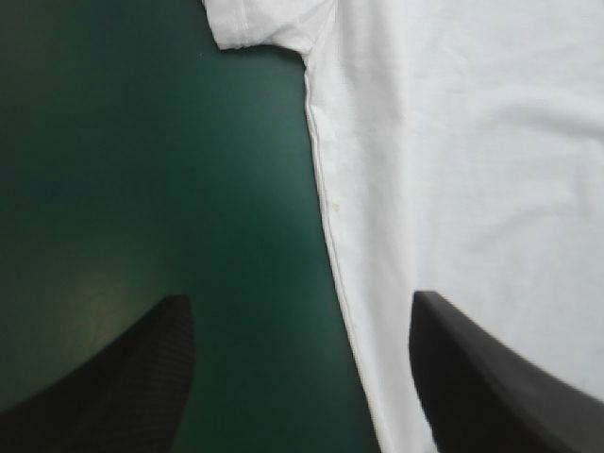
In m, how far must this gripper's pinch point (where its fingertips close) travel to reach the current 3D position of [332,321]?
0.184

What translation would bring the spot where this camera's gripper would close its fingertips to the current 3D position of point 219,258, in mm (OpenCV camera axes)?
(-52, 4, 178)

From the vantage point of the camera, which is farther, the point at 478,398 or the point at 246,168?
the point at 246,168

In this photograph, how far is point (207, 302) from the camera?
29.8 cm

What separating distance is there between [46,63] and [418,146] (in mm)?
242

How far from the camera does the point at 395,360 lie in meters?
0.299

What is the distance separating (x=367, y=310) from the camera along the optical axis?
0.299 m

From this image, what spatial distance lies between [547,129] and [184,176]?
23.2 centimetres

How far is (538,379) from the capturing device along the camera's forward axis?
77 millimetres

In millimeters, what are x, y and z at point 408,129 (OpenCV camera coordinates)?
(70, -47, 296)

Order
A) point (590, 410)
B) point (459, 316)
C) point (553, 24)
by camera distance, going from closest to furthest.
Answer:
point (590, 410)
point (459, 316)
point (553, 24)

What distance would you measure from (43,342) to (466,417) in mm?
287

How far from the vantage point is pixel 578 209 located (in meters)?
0.298

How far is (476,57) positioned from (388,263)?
14.3 cm

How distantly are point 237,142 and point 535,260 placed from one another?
0.668 feet

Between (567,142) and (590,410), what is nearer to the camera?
(590,410)

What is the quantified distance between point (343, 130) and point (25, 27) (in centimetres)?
21.3

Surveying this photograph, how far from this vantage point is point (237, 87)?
0.986 feet

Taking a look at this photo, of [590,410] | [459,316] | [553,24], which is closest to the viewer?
[590,410]

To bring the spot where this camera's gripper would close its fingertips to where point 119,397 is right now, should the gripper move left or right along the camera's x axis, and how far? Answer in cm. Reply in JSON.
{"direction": "left", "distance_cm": 3.0}

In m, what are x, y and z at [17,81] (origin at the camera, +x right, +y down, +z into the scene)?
(-0.178, -0.077, 0.299)

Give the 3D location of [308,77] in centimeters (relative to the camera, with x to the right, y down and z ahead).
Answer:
(0.6, -8.0, 29.9)

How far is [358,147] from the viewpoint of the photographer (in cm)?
29.6

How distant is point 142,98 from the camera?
300mm

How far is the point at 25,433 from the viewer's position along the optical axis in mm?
63

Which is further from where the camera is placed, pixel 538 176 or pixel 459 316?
pixel 538 176

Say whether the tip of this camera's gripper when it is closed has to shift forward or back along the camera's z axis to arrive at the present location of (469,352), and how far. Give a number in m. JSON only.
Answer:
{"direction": "back", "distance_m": 0.034}
